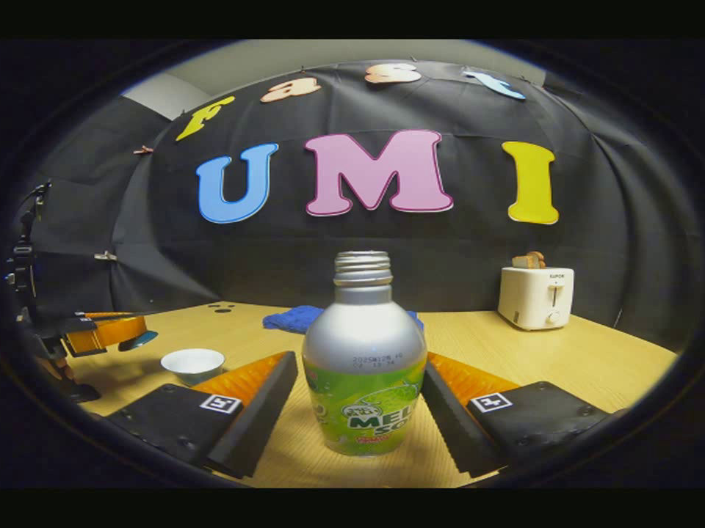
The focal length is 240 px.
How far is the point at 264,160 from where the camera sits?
0.60m

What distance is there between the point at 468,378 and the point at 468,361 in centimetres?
25.2

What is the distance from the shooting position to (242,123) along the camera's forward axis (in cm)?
60.8

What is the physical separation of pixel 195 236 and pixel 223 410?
2.699ft

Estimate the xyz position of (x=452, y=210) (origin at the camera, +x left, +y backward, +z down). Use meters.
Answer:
(-0.252, -0.542, -0.157)

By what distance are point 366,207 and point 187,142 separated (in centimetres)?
81.9

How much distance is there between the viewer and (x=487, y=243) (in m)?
0.54

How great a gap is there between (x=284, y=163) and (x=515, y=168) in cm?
65.6

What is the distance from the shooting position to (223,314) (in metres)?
0.64

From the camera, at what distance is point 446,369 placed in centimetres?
11.9

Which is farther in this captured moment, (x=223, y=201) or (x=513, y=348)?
(x=223, y=201)

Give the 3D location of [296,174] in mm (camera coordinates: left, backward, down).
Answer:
(159, -603, -289)

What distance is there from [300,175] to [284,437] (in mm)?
651

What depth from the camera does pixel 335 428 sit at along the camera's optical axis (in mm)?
109

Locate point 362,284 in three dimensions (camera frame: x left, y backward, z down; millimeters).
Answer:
(-5, -114, 11)

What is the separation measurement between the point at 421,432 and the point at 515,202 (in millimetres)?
619

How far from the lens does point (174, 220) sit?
69.1 centimetres

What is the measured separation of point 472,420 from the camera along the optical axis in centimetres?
6.5

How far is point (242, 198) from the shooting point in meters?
0.62

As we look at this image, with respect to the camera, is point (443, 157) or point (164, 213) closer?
point (443, 157)

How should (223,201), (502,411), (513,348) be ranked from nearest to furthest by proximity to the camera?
(502,411), (513,348), (223,201)

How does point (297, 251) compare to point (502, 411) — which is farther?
point (297, 251)

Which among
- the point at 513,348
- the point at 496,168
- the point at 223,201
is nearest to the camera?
the point at 513,348
